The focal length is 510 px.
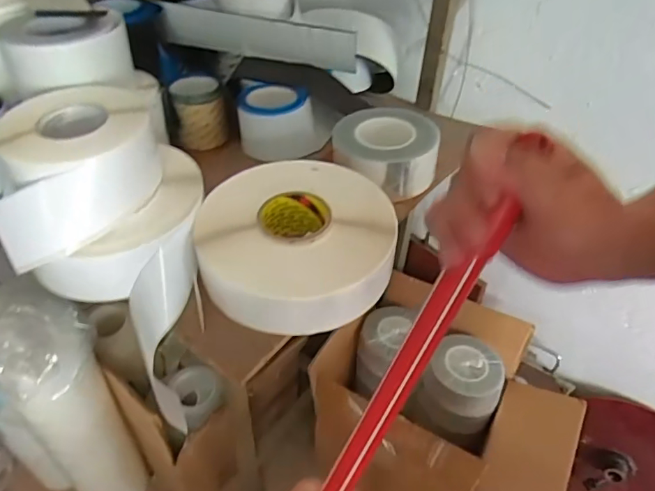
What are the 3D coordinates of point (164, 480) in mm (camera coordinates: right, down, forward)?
(-365, 527, 1112)

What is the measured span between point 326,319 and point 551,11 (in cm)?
61.0

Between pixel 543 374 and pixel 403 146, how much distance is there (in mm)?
675

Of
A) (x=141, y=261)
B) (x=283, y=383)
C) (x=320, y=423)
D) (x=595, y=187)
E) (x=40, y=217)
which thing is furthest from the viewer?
(x=283, y=383)

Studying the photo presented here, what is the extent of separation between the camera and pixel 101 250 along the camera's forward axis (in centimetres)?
54.1

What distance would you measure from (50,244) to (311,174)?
31.8 centimetres

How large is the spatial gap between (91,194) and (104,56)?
0.745 feet

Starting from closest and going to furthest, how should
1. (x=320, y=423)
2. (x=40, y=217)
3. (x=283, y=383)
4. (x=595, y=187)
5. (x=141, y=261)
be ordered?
1. (x=595, y=187)
2. (x=40, y=217)
3. (x=141, y=261)
4. (x=320, y=423)
5. (x=283, y=383)

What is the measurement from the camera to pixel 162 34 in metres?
0.85

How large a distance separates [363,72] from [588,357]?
0.71 metres

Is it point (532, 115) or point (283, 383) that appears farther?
point (283, 383)

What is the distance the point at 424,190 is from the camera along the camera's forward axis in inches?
27.95

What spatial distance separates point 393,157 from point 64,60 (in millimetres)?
428

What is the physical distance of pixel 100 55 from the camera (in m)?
0.63

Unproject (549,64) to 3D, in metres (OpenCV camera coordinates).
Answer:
(0.349, -0.286, 0.826)

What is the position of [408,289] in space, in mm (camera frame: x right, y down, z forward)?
(175, 95, 1120)

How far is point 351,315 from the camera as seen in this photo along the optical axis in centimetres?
55.5

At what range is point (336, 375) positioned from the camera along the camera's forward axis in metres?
0.94

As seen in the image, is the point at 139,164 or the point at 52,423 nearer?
the point at 139,164

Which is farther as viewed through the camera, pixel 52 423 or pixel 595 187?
pixel 52 423

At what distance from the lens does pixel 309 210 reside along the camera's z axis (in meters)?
0.62

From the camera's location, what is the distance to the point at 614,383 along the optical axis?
3.417 feet

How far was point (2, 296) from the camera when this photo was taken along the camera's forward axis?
2.405 feet
